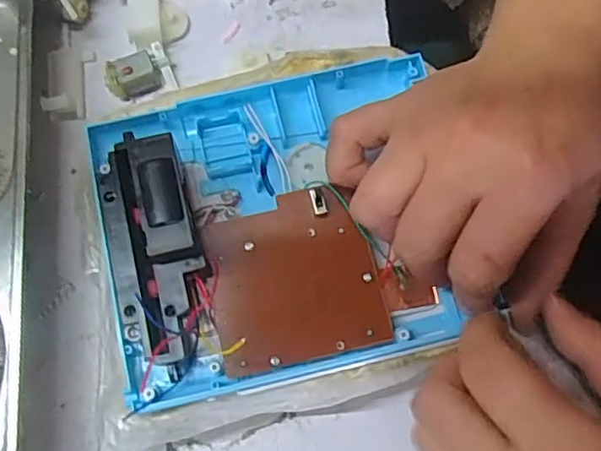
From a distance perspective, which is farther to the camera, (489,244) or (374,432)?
(374,432)

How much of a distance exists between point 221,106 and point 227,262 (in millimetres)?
76

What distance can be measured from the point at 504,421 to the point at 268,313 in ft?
0.34

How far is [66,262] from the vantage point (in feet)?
0.97

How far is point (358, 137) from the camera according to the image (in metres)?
0.24

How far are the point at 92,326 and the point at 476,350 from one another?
184mm

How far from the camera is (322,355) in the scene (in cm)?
24.9

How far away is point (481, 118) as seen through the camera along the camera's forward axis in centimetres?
21.9

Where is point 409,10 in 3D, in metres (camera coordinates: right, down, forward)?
(0.193, -0.380, 1.051)

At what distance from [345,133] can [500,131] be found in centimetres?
6.1

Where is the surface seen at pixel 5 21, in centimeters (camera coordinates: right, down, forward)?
(-16.7, -11.6, 32.6)

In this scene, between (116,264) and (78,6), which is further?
(78,6)

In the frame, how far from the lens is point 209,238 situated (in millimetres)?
258

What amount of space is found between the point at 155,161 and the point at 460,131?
0.389 ft

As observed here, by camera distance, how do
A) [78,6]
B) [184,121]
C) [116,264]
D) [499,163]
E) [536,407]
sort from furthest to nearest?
1. [78,6]
2. [184,121]
3. [116,264]
4. [499,163]
5. [536,407]

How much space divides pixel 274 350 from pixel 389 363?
0.05 metres

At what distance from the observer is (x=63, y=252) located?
29.8 centimetres

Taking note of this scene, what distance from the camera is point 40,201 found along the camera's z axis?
0.30 meters

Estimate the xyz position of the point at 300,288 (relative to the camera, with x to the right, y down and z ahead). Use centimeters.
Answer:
(0.0, 2.8, 25.7)

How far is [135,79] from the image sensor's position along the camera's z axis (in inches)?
12.28

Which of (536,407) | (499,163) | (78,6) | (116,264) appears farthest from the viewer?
(78,6)

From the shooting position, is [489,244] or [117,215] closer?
[489,244]

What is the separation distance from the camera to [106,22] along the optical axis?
333 mm
